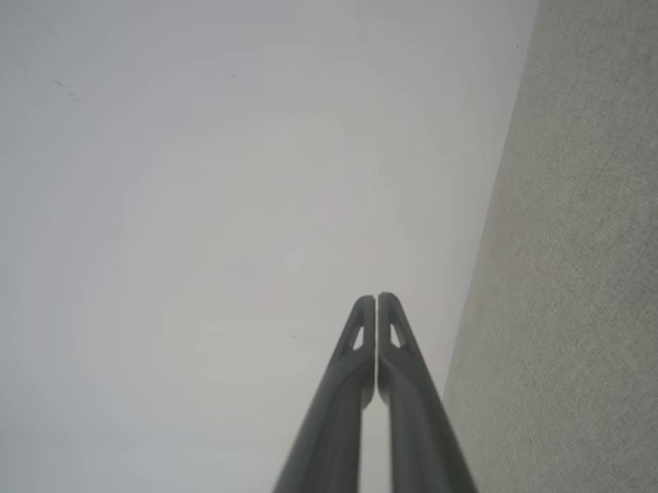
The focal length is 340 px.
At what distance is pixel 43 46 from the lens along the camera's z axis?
475 millimetres

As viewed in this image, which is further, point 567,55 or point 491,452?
point 491,452

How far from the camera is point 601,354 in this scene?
0.583 ft

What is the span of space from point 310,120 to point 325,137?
1.24 inches

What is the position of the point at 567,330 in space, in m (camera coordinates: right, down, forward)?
(0.160, 0.057, 0.211)

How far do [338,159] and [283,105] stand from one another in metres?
0.106

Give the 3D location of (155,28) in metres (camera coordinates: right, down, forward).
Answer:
(-0.221, -0.281, 0.457)

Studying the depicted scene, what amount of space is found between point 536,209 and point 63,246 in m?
0.687

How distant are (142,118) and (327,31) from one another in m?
0.283

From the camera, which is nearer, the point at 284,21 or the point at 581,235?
the point at 581,235

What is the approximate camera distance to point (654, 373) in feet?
0.465

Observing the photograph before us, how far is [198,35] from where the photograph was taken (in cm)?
45.5

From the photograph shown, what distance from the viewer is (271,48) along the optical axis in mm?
454

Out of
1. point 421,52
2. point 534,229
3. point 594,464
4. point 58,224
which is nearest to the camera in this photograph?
point 594,464

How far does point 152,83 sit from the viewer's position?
0.484 metres

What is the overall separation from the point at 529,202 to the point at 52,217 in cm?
67.5

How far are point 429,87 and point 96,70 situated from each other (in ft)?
1.471

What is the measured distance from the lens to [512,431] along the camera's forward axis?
0.293 metres

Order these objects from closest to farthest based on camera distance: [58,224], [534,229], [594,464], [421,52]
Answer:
[594,464] → [534,229] → [421,52] → [58,224]

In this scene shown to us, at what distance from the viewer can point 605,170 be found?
0.179m

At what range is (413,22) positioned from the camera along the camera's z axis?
42.8 cm

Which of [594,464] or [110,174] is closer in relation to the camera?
[594,464]

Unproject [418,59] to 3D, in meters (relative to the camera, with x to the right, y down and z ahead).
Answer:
(0.119, -0.250, 0.440)
